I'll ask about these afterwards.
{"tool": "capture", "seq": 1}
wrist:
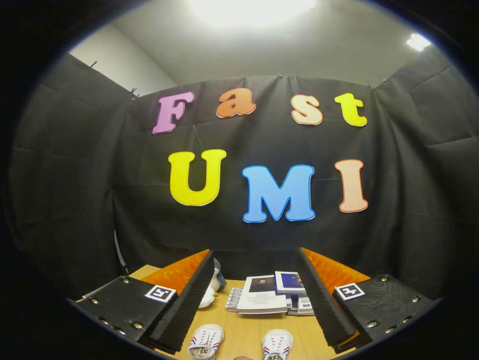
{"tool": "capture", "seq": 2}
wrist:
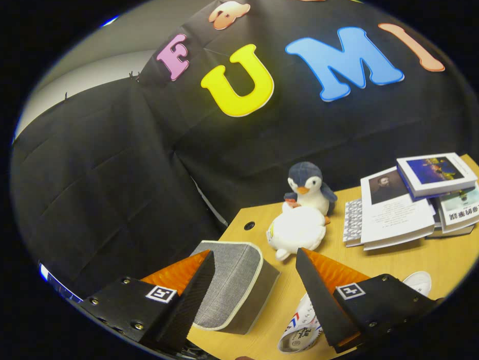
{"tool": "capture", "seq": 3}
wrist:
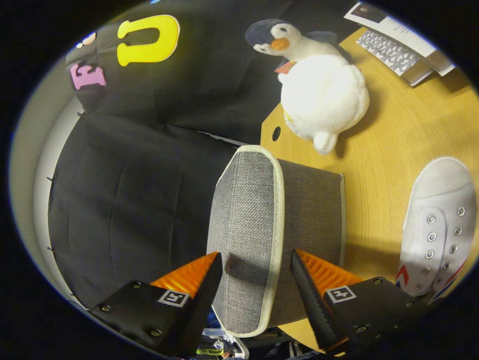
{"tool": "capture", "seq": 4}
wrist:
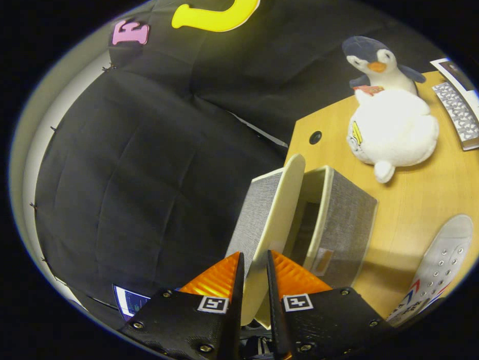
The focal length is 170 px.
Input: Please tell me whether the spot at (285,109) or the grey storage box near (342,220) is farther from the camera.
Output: the spot at (285,109)
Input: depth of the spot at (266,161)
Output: 39.4 inches
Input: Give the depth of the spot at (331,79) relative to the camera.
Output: 15.9 inches
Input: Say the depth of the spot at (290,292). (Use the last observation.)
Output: 2.9 inches
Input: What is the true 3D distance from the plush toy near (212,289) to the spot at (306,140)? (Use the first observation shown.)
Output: 35.2 inches
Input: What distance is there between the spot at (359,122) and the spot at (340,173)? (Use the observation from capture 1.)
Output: 15.9 inches
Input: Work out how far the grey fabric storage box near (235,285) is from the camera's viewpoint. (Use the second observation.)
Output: 11.6 inches
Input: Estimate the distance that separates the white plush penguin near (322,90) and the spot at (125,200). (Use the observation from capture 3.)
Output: 44.3 inches
